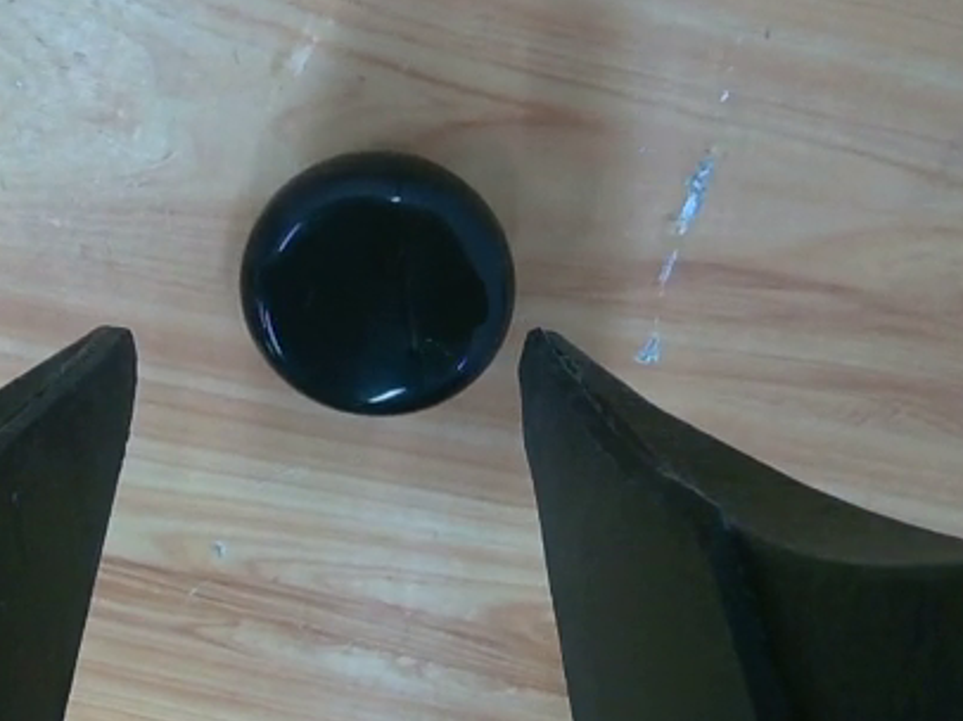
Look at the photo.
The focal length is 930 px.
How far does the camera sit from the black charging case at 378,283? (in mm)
160 mm, roughly.
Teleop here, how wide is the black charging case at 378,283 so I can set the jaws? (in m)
0.05 m, roughly.
